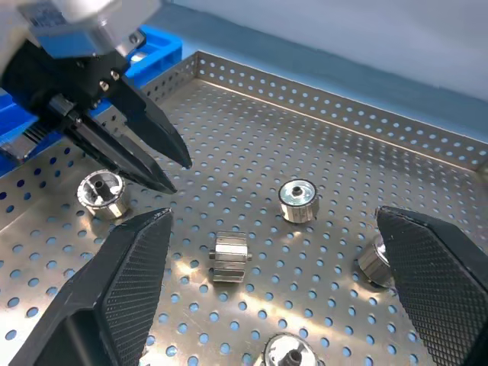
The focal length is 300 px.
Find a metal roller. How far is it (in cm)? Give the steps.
Pixel: (299, 197)
Opposite edges: (295, 179), (302, 222)
Span in the image = sqrt((302 - 295)^2 + (222 - 179)^2) = 44 px
Real span ≈ 4.1 cm
Distance = focal length * real span / span in the image = 300 * 4.1 / 44 = 28.0 cm
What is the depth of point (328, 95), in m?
0.396
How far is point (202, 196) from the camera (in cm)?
28.9
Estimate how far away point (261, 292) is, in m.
0.232
